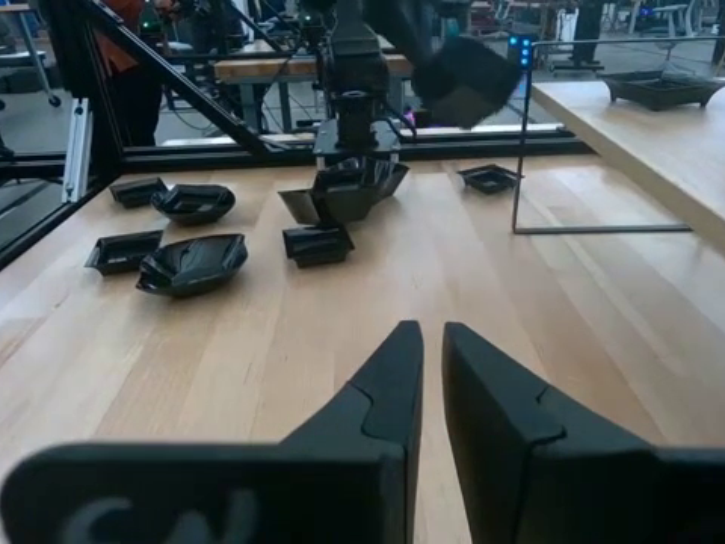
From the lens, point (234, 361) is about 346 millimeters away.
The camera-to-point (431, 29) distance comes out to 438 millimeters.
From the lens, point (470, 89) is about 439 millimeters away.
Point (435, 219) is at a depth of 545 millimeters.
